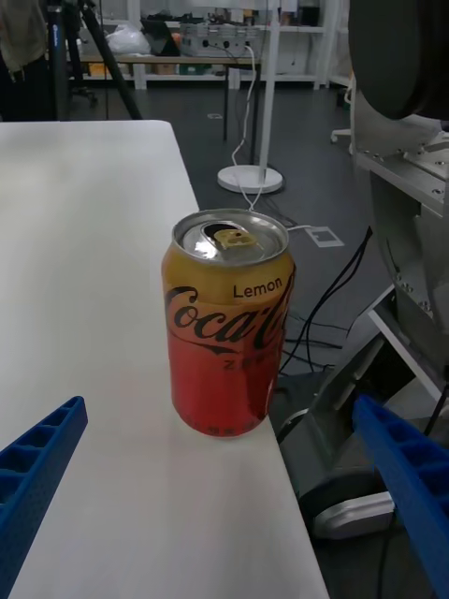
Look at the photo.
1. Estimate the distance between the camera and the spot at pixel (216, 543).
[A] 0.9 feet
[B] 0.2 feet
[C] 0.4 feet
[D] 0.6 feet
[D]
2. Straight-line distance, the spot at pixel (281, 194) to the spot at pixel (216, 543)?
[A] 7.9 feet
[B] 3.9 feet
[C] 1.9 feet
[A]
3. Let me know the depth of the spot at pixel (328, 249).
[A] 11.6 feet
[B] 6.2 feet
[B]
4. The spot at pixel (281, 194) or the spot at pixel (172, 77): which one is nearer the camera?
[A] the spot at pixel (281, 194)
[B] the spot at pixel (172, 77)
[A]
5. Tell me the distance between the camera and the spot at pixel (103, 346).
[A] 1.7 feet
[B] 0.9 feet
[B]
